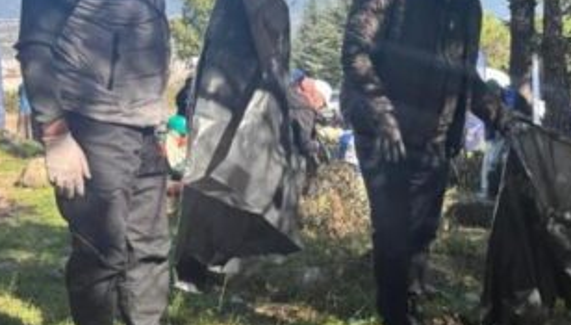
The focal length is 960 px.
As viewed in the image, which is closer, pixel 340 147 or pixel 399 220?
pixel 399 220

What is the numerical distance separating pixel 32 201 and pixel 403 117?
6.93 m

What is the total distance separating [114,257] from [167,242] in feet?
0.90

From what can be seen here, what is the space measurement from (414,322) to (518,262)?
28.4 inches

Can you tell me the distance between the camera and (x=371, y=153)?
3577 millimetres

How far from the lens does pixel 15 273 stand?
553cm

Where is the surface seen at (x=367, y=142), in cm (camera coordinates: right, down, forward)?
(31, -8, 358)

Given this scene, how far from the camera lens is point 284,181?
12.6 ft

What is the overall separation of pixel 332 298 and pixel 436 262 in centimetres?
103

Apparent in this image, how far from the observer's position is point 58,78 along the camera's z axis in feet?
9.79

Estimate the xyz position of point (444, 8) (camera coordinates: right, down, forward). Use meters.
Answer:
(0.61, -0.59, 3.65)

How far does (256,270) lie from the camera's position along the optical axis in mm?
5105

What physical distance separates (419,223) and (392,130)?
63cm

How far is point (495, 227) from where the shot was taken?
3632mm

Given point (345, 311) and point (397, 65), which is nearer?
point (397, 65)

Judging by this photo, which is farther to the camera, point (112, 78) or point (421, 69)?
point (421, 69)

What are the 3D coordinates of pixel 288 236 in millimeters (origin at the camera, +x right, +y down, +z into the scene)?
(15, 300, 3904)

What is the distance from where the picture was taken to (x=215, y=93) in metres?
3.74

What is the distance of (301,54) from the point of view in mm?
52094

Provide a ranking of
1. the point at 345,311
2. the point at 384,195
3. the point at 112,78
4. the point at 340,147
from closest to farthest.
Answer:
1. the point at 112,78
2. the point at 384,195
3. the point at 345,311
4. the point at 340,147

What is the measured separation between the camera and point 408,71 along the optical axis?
144 inches

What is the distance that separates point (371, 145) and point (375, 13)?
0.49m

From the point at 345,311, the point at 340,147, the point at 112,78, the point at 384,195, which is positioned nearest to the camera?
the point at 112,78
